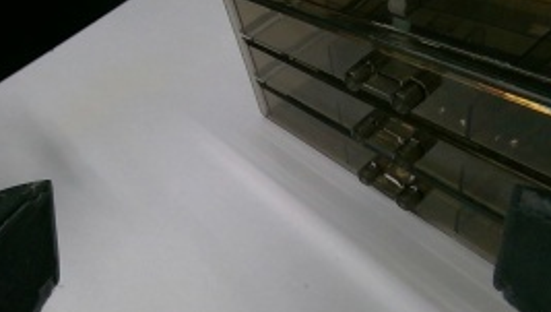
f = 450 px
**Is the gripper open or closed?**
It is open.

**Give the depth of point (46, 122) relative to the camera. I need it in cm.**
I'd say 39.2 cm.

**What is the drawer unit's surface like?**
It is smooth, glossy and see-through with a smoky tint.

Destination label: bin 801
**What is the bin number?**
Bin 801

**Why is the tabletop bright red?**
The tabletop isn't red; it is white or pale grey.

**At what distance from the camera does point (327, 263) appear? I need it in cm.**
About 24.1 cm from the camera.

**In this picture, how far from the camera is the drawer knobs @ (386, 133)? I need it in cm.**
The depth is 22.2 cm.

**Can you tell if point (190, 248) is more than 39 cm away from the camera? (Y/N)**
N

